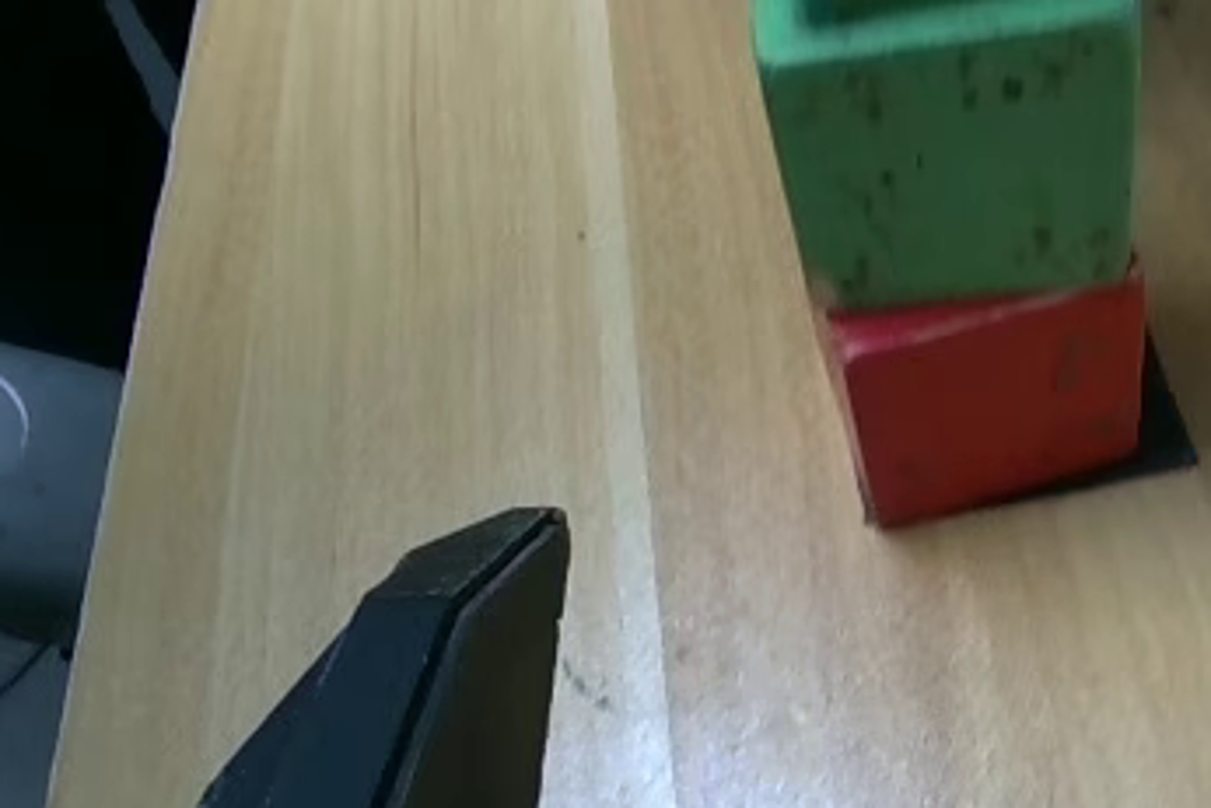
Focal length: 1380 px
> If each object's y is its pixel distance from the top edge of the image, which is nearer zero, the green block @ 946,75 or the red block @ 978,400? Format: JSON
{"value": "the green block"}
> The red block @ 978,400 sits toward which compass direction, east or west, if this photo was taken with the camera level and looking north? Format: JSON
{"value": "east"}
